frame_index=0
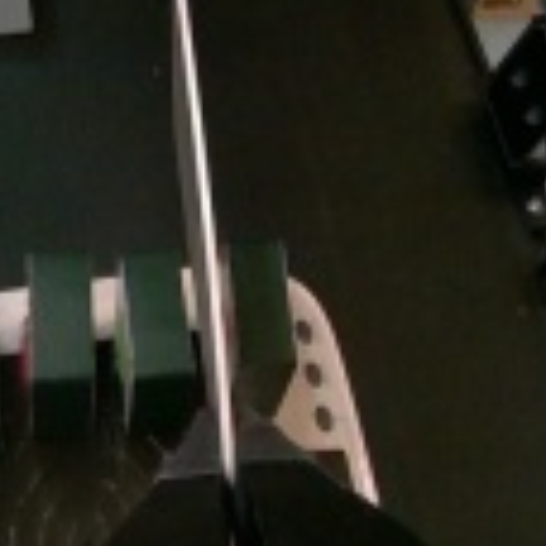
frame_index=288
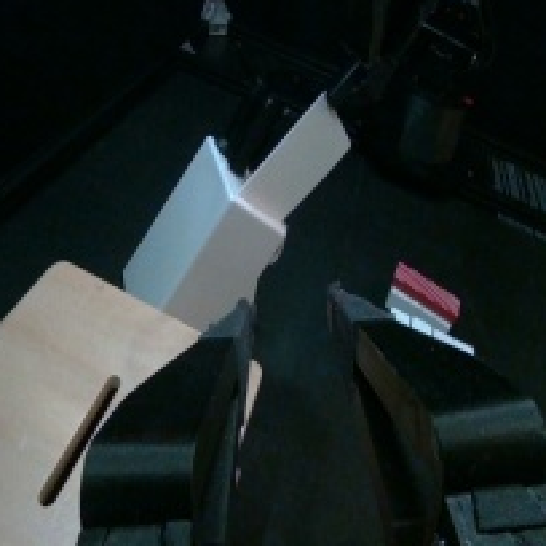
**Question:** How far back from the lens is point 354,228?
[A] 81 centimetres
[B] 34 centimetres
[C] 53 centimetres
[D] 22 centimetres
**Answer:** [C] 53 centimetres

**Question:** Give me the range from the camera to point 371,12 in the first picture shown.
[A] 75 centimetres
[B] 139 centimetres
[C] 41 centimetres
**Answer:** [C] 41 centimetres

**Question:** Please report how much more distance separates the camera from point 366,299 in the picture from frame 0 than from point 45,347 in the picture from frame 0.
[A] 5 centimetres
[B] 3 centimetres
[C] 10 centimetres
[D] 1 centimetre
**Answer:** [C] 10 centimetres

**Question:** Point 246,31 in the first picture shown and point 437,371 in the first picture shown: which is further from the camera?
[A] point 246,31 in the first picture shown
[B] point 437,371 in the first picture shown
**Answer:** [A] point 246,31 in the first picture shown

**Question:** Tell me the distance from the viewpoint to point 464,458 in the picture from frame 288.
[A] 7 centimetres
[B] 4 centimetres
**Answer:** [A] 7 centimetres

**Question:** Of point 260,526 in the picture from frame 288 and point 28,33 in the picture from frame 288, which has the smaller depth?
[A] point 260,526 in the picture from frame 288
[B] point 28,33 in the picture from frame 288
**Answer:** [A] point 260,526 in the picture from frame 288

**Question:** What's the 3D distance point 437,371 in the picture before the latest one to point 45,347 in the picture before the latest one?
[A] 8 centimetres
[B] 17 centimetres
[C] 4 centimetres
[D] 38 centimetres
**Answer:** [B] 17 centimetres

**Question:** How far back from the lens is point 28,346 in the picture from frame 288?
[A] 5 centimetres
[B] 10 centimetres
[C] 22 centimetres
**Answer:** [C] 22 centimetres

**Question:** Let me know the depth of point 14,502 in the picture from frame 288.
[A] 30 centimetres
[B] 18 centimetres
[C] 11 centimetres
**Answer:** [B] 18 centimetres

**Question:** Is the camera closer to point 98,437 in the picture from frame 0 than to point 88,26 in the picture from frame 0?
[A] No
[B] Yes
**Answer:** [B] Yes

